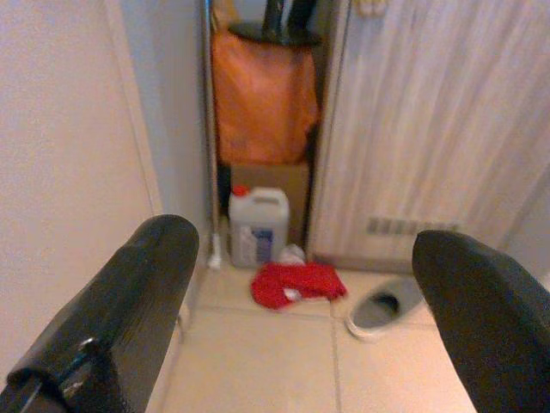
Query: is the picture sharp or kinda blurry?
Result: it's pretty blurry and soft all over.
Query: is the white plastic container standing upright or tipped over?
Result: upright
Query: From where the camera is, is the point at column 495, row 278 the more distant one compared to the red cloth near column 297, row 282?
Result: No
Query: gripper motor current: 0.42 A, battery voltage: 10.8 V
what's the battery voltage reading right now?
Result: the battery voltage is 10.8 V.
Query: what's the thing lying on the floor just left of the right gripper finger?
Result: shoe
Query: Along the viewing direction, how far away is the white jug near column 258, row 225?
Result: 0.953 m
